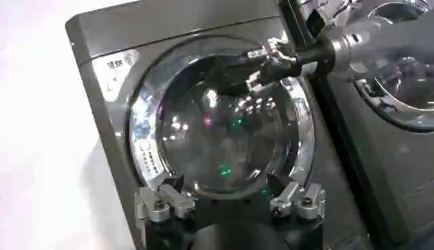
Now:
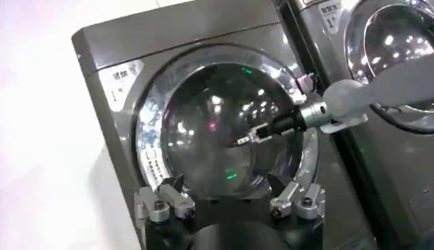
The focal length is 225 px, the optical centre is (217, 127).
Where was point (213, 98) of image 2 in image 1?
[209, 91]
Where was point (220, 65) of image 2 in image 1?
[217, 57]
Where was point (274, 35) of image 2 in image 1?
[272, 29]
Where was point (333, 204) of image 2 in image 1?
[328, 201]
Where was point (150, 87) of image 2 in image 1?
[146, 77]
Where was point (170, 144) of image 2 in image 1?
[165, 137]
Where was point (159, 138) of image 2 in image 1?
[153, 130]
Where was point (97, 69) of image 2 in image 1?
[91, 58]
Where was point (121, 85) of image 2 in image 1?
[115, 74]
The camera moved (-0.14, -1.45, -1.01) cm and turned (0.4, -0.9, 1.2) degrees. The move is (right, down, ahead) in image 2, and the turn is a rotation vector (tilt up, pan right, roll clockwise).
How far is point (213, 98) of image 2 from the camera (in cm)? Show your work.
In image 1: (209, 91)
Lens distortion: small
Without the rotation = (209, 91) rotated by (-0.4, 0.9, -1.2) degrees = (212, 93)
Shift in y = 93 − 98 = -5 px, too small to triangulate
Estimated depth ≈ 67.7 cm
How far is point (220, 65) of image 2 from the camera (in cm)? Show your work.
In image 1: (217, 57)
Lens distortion: small
Without the rotation = (217, 57) rotated by (-0.4, 0.9, -1.2) degrees = (219, 59)
Shift in y = 59 − 65 = -6 px, too small to triangulate
Estimated depth ≈ 65.2 cm
